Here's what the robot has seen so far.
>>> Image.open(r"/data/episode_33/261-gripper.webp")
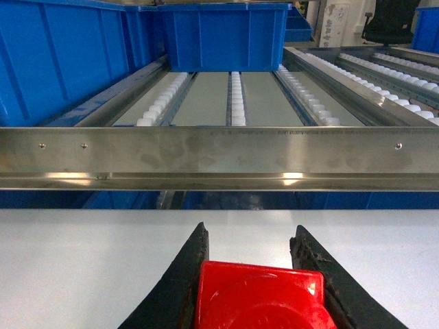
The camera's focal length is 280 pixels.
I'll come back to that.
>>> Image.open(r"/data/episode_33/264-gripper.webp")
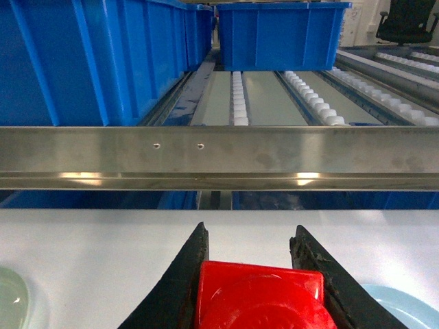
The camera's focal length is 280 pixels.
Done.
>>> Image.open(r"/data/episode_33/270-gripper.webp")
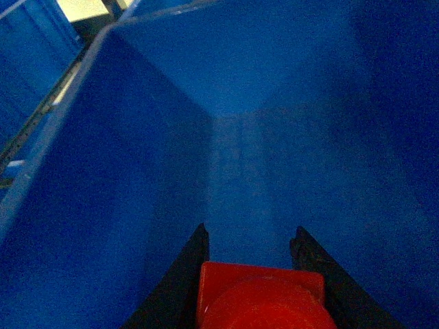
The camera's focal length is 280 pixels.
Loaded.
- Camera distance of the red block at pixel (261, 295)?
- roughly 6.5 centimeters
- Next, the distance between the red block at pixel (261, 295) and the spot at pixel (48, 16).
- roughly 86.9 centimeters
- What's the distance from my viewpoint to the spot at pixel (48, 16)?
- roughly 68.3 centimeters
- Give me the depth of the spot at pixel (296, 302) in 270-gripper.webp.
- roughly 6.8 centimeters
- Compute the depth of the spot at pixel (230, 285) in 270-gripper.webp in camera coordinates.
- roughly 7.3 centimeters
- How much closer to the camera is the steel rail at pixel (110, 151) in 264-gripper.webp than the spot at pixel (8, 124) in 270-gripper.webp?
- 19.7 centimeters
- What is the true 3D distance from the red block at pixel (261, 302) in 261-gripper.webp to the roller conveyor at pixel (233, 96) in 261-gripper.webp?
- roughly 56.2 centimeters
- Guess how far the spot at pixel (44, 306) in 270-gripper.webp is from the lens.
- roughly 19.0 centimeters
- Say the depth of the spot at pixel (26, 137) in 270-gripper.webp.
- roughly 59.3 centimeters
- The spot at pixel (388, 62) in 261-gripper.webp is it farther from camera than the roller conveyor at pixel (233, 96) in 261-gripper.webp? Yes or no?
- yes
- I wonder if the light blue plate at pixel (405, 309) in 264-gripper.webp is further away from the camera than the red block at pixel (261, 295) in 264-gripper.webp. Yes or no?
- yes
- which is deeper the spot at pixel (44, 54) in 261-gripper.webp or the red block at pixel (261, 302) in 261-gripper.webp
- the spot at pixel (44, 54) in 261-gripper.webp
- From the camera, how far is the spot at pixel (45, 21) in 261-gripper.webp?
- roughly 41.4 centimeters
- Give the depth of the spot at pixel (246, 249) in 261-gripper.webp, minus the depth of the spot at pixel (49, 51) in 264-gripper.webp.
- 10.9 centimeters
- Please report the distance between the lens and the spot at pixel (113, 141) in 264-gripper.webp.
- roughly 34.6 centimeters
